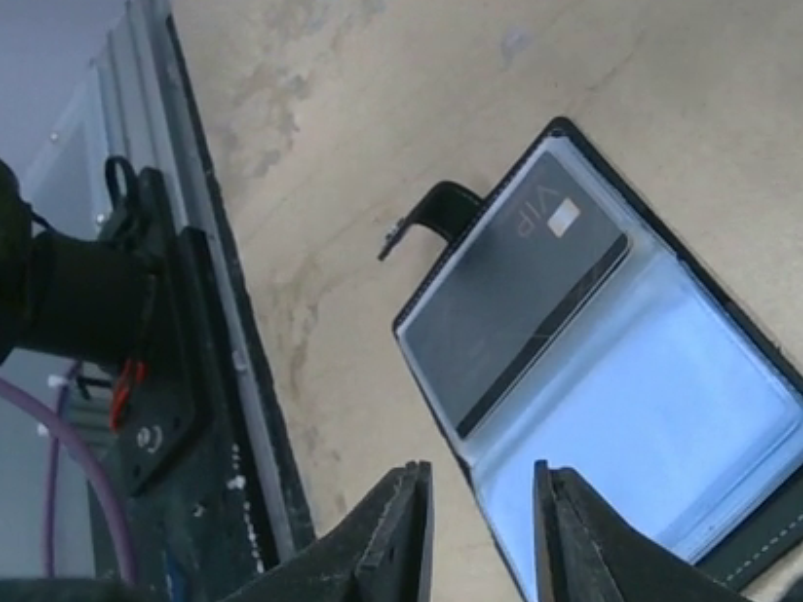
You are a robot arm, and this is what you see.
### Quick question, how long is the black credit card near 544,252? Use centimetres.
8.8 centimetres.

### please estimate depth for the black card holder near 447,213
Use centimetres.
30.7 centimetres.

